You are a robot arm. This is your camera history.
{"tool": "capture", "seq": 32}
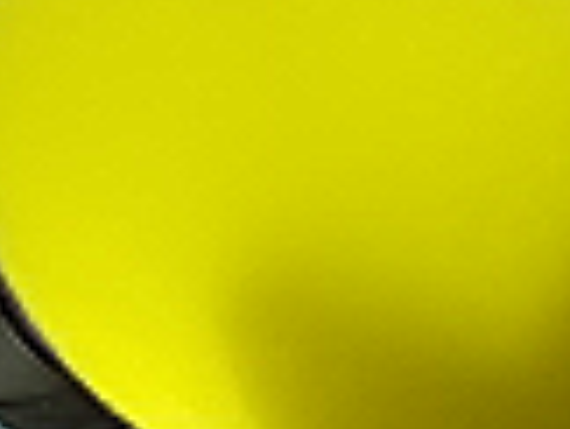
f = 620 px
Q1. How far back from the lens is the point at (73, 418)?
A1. 24.9 cm

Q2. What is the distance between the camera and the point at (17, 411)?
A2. 24.4 cm

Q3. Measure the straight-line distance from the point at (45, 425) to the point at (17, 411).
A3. 1.3 cm

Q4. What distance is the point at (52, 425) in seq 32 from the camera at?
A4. 25.0 cm

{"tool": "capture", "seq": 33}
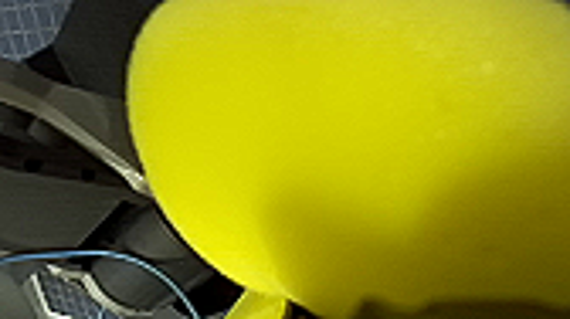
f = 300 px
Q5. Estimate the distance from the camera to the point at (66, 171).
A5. 19.2 cm

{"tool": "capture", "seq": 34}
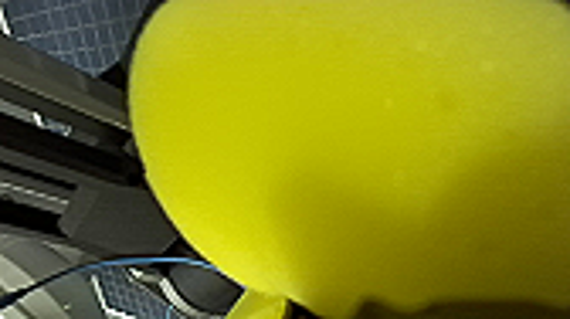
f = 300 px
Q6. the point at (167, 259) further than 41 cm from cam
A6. no

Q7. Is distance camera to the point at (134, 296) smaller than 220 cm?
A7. yes

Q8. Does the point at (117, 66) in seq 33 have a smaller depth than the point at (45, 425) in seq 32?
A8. no

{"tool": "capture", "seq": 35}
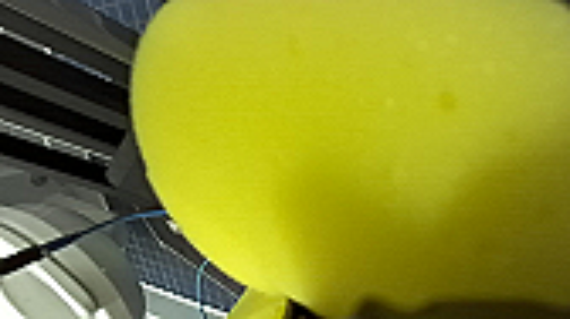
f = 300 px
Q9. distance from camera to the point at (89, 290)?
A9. 54.3 cm

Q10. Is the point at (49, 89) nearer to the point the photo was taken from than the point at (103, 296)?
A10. yes

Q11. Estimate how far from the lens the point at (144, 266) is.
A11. 130.5 cm

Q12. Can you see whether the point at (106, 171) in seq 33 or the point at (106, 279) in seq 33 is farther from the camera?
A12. the point at (106, 279) in seq 33

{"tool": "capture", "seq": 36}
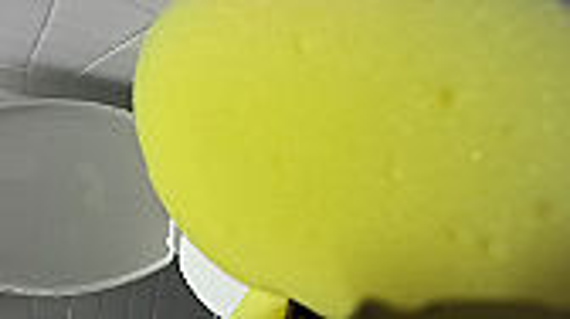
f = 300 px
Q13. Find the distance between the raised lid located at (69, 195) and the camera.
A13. 60.7 cm

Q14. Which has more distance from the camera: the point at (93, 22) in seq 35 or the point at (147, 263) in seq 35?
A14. the point at (147, 263) in seq 35

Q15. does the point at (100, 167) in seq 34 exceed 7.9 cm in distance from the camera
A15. yes

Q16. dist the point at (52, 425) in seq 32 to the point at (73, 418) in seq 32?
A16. 1.0 cm

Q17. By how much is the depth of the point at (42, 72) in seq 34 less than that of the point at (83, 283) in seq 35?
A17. 35.1 cm

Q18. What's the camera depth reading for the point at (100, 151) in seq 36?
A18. 63.7 cm

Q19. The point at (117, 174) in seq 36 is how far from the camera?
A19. 66.0 cm

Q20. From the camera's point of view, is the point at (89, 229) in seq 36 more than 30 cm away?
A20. yes

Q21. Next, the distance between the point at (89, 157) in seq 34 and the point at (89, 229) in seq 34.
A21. 7.6 cm

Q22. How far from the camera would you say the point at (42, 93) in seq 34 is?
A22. 19.4 cm

